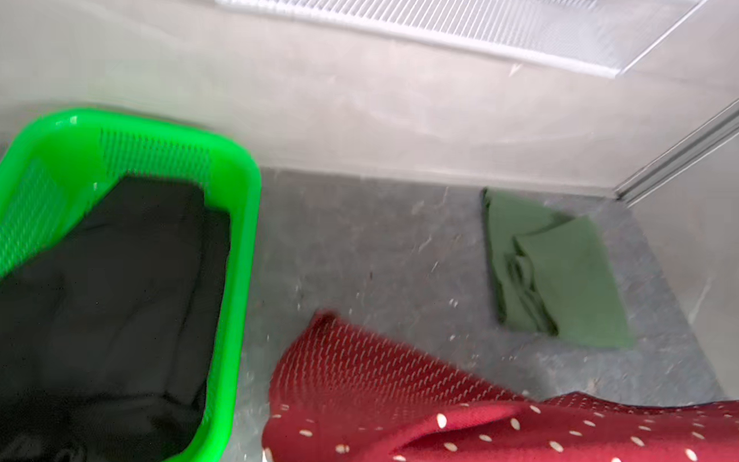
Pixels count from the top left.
Say the depth of point 73,179. Round it. Tell me briefly.
Answer:
46cm or so.
Say the depth of point 350,74. Round it. Tell me briefly.
Answer:
54cm or so.
Say the depth of the black skirt @ 74,345. Round it. Tell me briefly.
Answer:
36cm or so.
Say the depth of point 390,141. Round it. Tell me briefly.
Answer:
66cm or so.
Say the depth of the dark green skirt @ 552,274. Round it. Tell me briefly.
Answer:
66cm or so.
